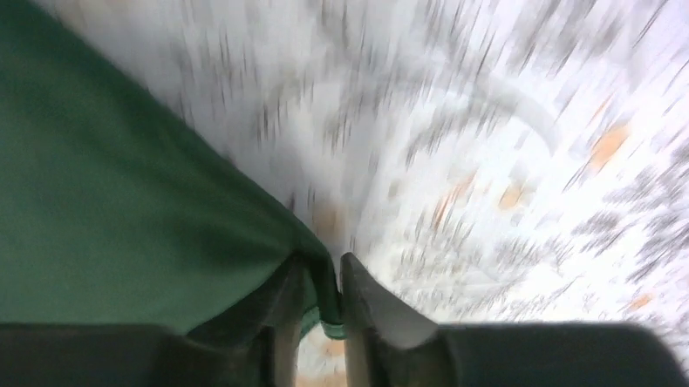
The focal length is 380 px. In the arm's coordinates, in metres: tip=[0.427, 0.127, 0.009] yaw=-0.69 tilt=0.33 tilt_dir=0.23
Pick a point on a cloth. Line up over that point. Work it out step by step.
Cloth: at (459, 128)
Going straight down, the gripper lands at: (320, 257)
Gap right in the picture ≈ 0.051 m
Gap up in the picture ≈ 0.048 m
Picture right, in the arm's axes = (cos(yaw), sin(yaw)) = (cos(-0.69), sin(-0.69)) = (0.771, -0.637)
Picture up, in the arm's axes = (-sin(yaw), cos(yaw)) = (0.637, 0.771)
Move = gap right · picture right + gap up · picture up = 0.051 · (0.771, -0.637) + 0.048 · (0.637, 0.771) = (0.070, 0.005) m
Goal = tip + move = (0.427, 0.127) + (0.070, 0.005) = (0.497, 0.132) m
Length of the move = √(0.070² + 0.005²) = 0.070 m
Lined up already (within 0.02 m)? 0.070 ≥ 0.02, so no
